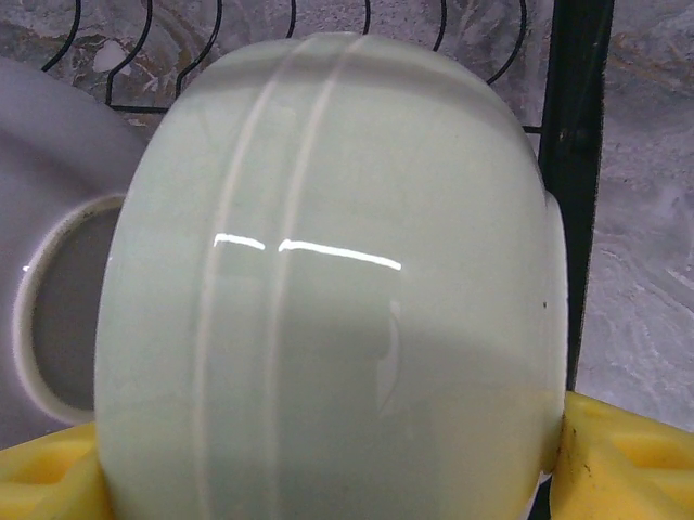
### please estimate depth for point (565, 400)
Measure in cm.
8.6 centimeters.

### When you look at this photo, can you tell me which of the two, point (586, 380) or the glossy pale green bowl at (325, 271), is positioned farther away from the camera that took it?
Point (586, 380).

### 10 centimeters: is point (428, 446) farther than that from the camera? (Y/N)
N.

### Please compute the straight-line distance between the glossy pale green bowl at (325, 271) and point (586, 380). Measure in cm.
21.1 centimeters.

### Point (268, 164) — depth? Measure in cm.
6.7 centimeters.

